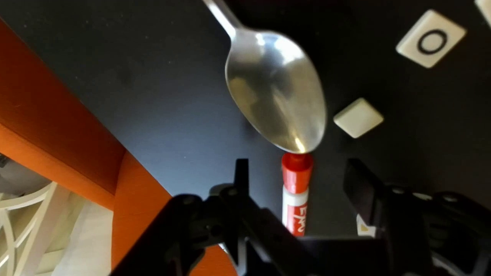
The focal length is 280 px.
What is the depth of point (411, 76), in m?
0.133
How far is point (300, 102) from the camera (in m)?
0.132
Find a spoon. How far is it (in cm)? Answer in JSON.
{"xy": [276, 91], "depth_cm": 13.2}
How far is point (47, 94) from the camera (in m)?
0.603
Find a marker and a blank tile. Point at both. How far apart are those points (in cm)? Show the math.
Marker: at (295, 199), depth ≈ 18.4 cm
Blank tile: at (359, 118), depth ≈ 14.9 cm
Difference in the image plane ≈ 5.7 cm
Depth difference = 18.4 - 14.9 = 3.5 cm
Straight-line distance = √(difference in the image plane² + depth difference²) = √(5.7² + 3.5²) = 6.7 cm
